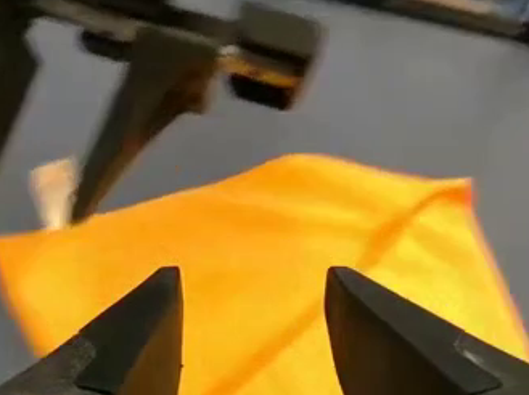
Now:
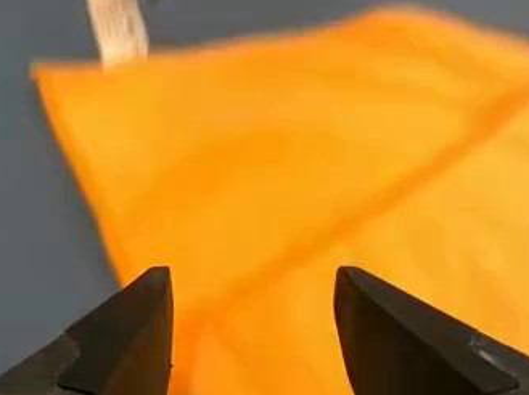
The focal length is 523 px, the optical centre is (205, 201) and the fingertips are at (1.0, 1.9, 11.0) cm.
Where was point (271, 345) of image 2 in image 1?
out of view
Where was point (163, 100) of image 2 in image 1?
[101, 249]
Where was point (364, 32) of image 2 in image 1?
[269, 174]
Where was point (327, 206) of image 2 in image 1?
[247, 338]
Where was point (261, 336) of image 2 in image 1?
out of view
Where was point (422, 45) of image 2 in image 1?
[318, 182]
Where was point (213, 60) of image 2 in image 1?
[145, 209]
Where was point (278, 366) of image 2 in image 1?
out of view
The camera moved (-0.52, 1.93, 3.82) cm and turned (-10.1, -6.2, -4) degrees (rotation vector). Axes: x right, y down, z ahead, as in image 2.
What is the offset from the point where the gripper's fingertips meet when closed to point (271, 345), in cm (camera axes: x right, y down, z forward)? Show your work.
In image 1: out of view, so can't triangulate
Depth by eye ≈ 15.8 cm
Right of the camera = (x - centre x) × depth / focal length = (271 - 205) × 15.8 / 523 = 2.0 cm
Down from the camera = (y - centre y) × depth / focal length = (345 - 201) × 15.8 / 523 = 4.4 cm
Offset = (right, down, depth) - fingertips = (2.0, 4.4, 15.8) - (1.0, 1.9, 11.0) = (1.0, 2.5, 4.8) cm
Would closing now pinch that exact spot? no
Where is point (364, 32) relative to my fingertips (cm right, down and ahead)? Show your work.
In image 1: (269, 174)
Lens distortion: small
Corrected for the turn = (269, 174) rotated by (10.1, 6.2, 4) degrees = (335, 85)
Shift in y = 85 - 32 = 53 px
Pixels from centre = 85 - 201 = -116 px
Depth = (focal length × move down - pixels from centre × move ahead) / shift = (523 × 1.93 - (-116) × 3.82) / 53 = (1009.39 - (-443.12)) / 53 = 1452.51 / 53 = 27.4 cm
Right of the camera = (x - centre x) × depth / focal length = (364 - 205) × 27.4 / 523 = 8.3 cm
Down from the camera = (y - centre y) × depth / focal length = (32 - 201) × 27.4 / 523 = -8.9 cm
Offset = (right, down, depth) - fingertips = (8.3, -8.9, 27.4) - (1.0, 1.9, 11.0) = (7.3, -10.8, 16.4) cm
Would closing now pinch that exact spot? no
